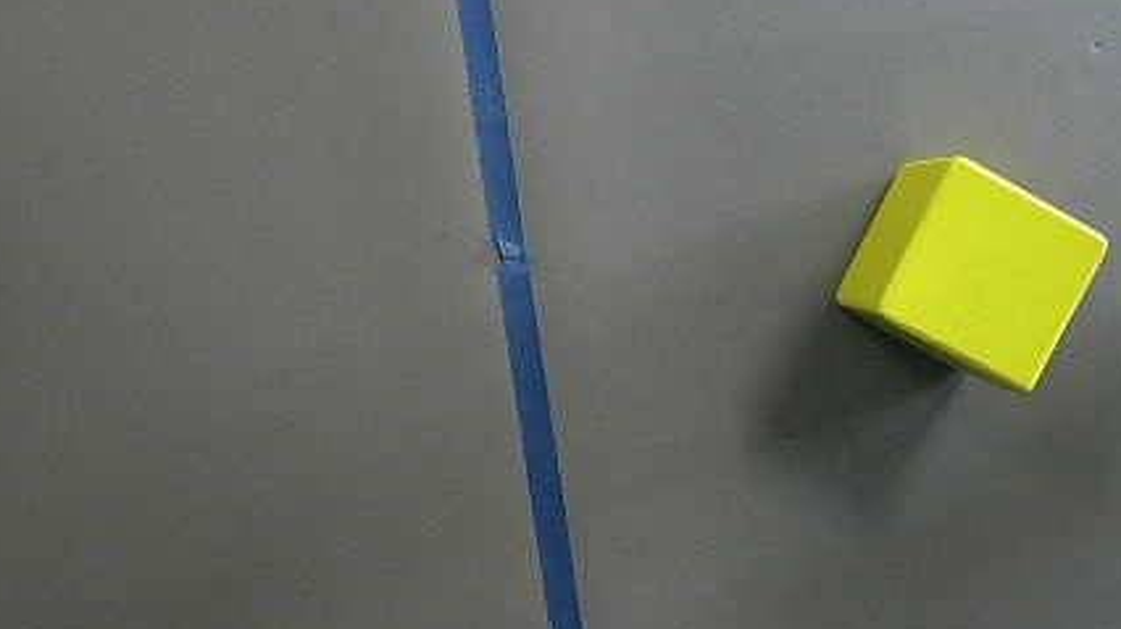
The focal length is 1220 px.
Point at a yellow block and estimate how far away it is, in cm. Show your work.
Position in the image: (974, 269)
Opposite edges: (874, 216), (1070, 319)
Size in the image = √((1070 - 874)² + (319 - 216)²) = 221 px
Physical size ≈ 6.3 cm
Depth = focal length · physical size / size in the image = 1220 · 6.3 / 221 = 34.8 cm
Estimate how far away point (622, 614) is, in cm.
37.4
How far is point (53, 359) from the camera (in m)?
0.358
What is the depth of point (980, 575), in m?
0.382
